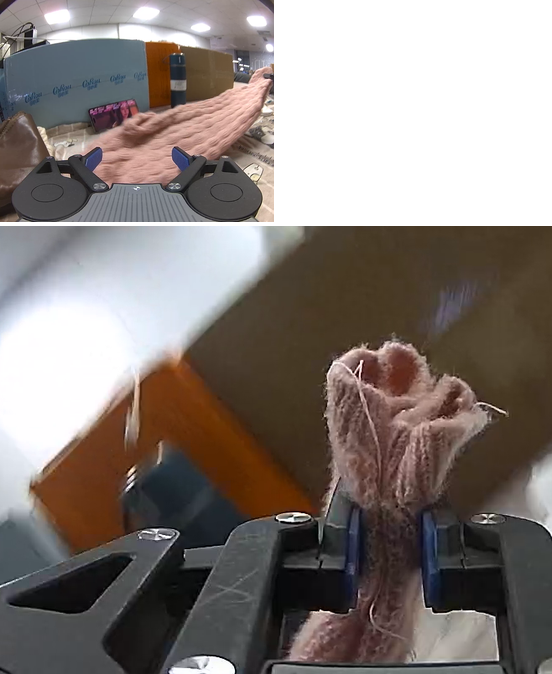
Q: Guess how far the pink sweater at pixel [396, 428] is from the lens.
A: 0.11 metres
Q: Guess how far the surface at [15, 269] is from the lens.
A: 3.66 metres
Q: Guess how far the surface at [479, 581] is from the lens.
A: 0.09 metres
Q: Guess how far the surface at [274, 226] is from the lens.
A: 3.57 metres
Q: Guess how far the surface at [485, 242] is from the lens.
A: 0.47 metres
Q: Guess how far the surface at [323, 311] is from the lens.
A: 0.50 metres
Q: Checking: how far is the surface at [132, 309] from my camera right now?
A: 3.83 metres
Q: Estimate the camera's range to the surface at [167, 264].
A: 3.82 metres
